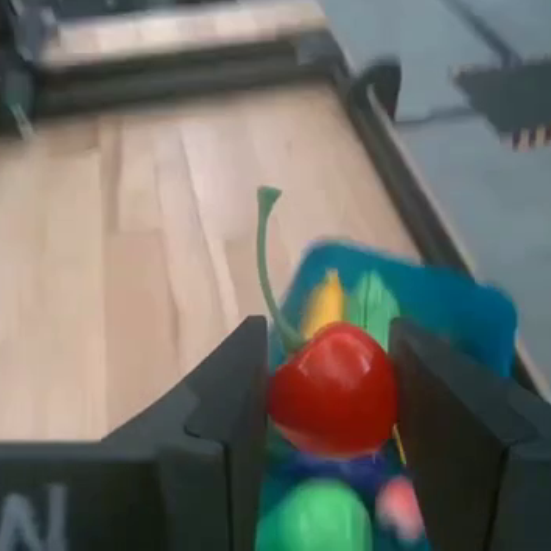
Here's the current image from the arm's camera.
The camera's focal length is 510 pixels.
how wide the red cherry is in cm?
2.5 centimeters wide.
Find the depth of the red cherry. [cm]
The red cherry sits about 9.5 centimeters away.
